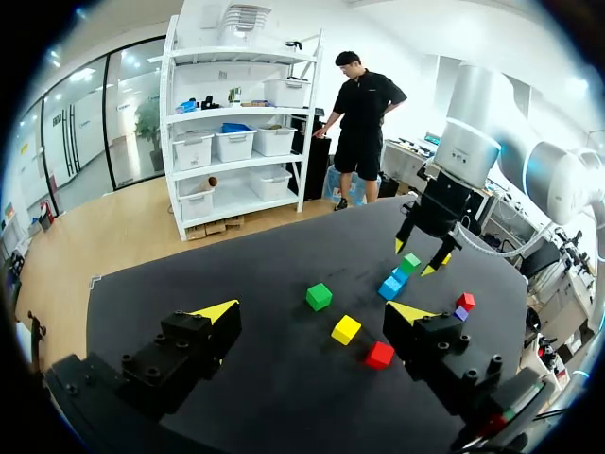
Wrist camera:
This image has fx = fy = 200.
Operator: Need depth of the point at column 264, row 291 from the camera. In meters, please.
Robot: roughly 0.325 meters
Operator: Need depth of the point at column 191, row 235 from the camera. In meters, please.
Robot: roughly 1.370 meters
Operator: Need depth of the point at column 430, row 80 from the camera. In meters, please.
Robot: roughly 2.218 meters
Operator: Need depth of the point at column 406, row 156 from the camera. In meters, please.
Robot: roughly 2.846 meters
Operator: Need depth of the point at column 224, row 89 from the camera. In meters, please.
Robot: roughly 1.253 meters
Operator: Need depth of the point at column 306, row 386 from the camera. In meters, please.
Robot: roughly 0.205 meters
